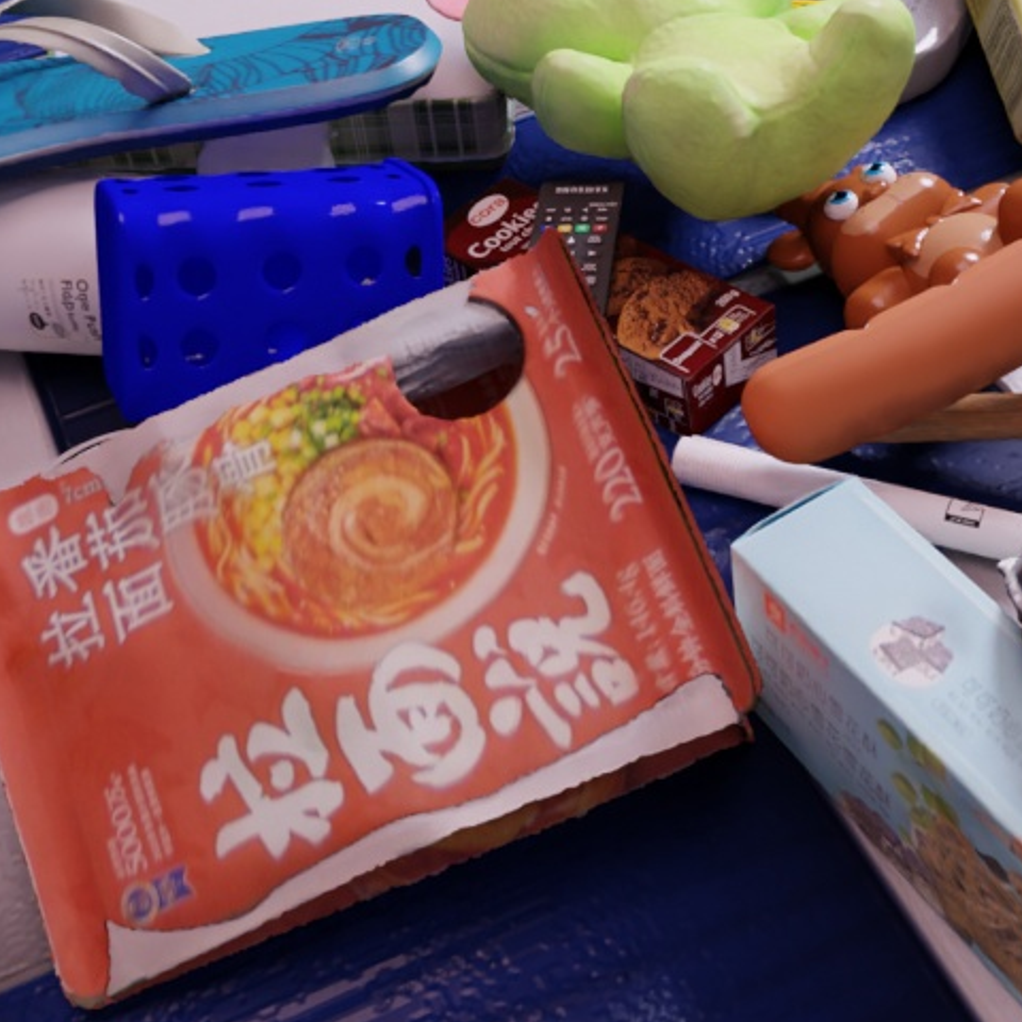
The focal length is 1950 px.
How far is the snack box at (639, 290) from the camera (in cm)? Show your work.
Edge pixels: (480, 195), (740, 395)
Physical span ≈ 12.9 cm
Apparent span = √((740 − 480)² + (395 − 195)²) = 328 px
Distance from the camera = focal length × physical span ÷ apparent span = 1950 × 12.9 ÷ 328 = 76.7 cm
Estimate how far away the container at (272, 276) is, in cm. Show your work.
Edge pixels: (97, 281), (449, 281)
Physical span ≈ 12.9 cm
Apparent span = 449 − 97 = 352 px
Distance from the camera = focal length × physical span ÷ apparent span = 1950 × 12.9 ÷ 352 = 71.5 cm
